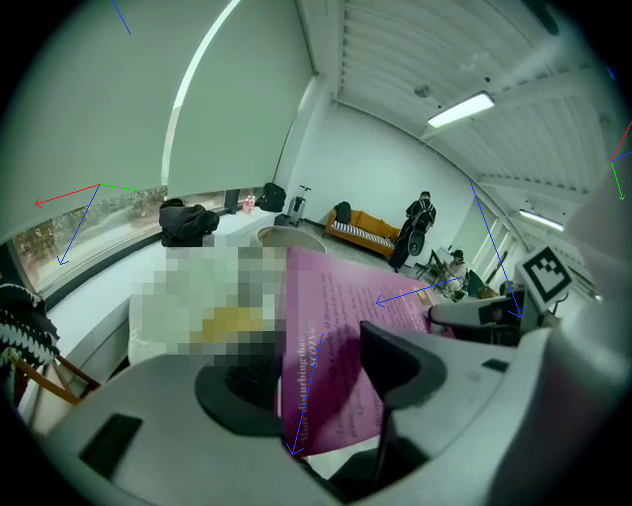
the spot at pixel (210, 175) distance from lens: 861mm
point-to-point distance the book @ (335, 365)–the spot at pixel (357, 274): 76mm
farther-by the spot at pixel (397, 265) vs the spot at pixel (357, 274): 2620mm
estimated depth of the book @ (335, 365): 81mm
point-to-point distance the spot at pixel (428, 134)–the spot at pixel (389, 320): 3700mm
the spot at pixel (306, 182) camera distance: 2943mm
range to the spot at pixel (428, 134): 2036mm
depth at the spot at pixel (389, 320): 114mm
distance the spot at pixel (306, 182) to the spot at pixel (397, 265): 2515mm
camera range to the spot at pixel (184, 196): 712mm
